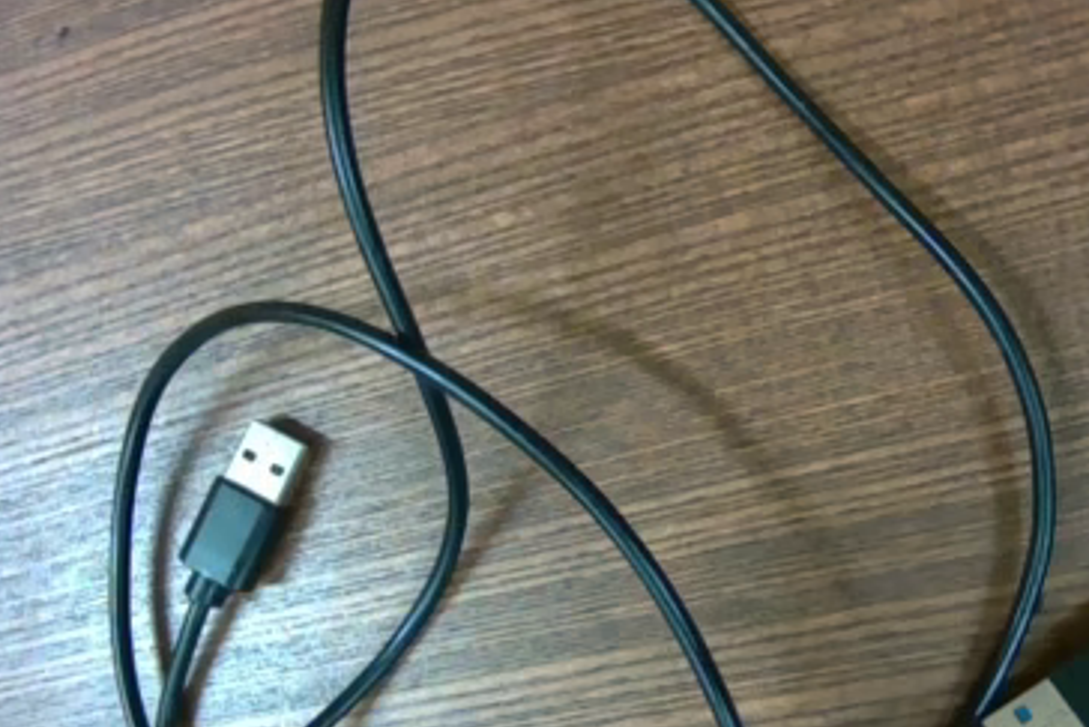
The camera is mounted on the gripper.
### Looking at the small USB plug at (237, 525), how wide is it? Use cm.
1.5 cm

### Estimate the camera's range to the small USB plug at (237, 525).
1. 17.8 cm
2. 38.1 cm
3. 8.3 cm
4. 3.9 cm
1

